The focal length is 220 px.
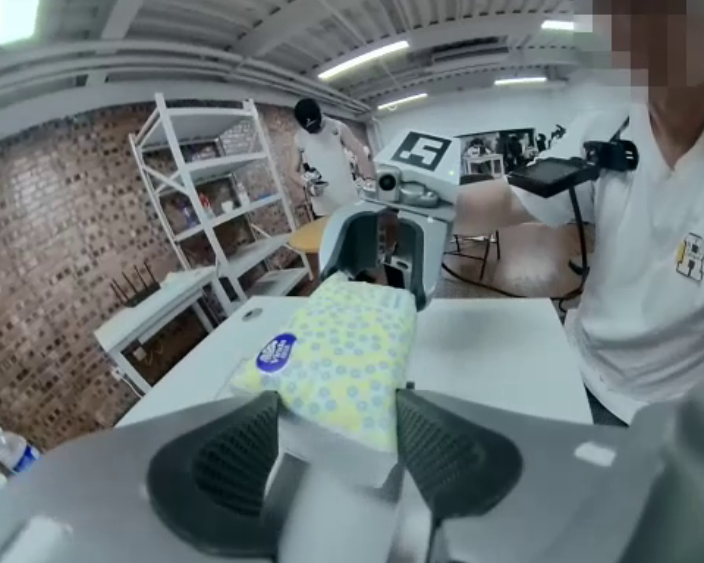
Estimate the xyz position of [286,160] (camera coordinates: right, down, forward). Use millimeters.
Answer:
(-947, -1801, 2950)

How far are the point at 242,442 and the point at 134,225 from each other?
88.63 inches

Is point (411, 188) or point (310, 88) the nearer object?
point (411, 188)

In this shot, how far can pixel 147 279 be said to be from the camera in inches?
57.46

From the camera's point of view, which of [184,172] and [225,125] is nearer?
[184,172]

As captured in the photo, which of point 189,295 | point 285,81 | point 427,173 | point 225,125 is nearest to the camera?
point 427,173

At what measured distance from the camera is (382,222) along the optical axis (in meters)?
0.23

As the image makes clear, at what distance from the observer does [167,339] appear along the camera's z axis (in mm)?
1564

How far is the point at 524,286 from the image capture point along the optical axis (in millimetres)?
1544

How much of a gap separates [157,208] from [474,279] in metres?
2.79

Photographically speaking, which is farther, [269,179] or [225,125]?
[269,179]

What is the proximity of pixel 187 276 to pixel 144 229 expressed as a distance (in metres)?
0.78

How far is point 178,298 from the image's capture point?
1.07 metres

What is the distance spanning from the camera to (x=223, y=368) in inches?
16.64

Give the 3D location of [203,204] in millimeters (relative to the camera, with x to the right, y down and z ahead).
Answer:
(-1102, -580, 1397)

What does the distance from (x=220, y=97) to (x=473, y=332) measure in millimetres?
3271

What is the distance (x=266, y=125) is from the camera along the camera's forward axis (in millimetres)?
2585

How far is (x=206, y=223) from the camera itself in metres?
1.34

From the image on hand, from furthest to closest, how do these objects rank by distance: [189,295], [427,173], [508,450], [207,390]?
[189,295] > [207,390] > [427,173] > [508,450]

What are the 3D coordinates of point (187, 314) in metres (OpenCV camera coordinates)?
(-1.524, 0.308, 1.732)

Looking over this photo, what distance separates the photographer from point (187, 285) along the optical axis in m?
1.15

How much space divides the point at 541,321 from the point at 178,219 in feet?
8.05

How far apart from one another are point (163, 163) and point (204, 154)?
1.654ft
